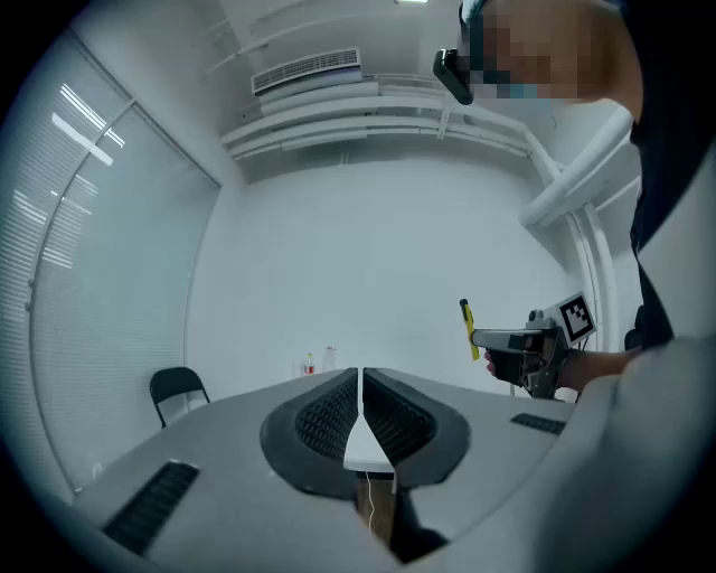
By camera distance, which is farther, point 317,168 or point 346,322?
point 317,168

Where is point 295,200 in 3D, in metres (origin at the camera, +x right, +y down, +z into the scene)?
(-0.580, -0.781, 1.405)

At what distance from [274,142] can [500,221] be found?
2186 mm

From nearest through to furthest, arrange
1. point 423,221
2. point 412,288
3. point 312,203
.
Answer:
point 412,288 < point 423,221 < point 312,203

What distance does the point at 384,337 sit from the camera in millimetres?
1042

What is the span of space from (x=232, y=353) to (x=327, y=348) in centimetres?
81.7

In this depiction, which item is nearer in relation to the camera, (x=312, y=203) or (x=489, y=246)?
(x=489, y=246)

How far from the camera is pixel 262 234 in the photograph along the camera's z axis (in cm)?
135.2

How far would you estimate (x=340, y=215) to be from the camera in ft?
4.280

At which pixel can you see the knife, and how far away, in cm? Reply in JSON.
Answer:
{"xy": [469, 328], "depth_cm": 24.9}

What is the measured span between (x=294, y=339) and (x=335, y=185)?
1.348 meters

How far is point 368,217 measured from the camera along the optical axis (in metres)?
1.274

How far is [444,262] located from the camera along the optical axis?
1.122m

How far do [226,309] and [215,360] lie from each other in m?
0.453

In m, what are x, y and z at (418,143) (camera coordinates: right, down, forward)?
(0.655, -1.553, 1.466)

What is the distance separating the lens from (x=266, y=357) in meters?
1.078

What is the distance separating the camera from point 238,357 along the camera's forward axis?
1.094 meters

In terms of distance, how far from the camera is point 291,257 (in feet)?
4.118
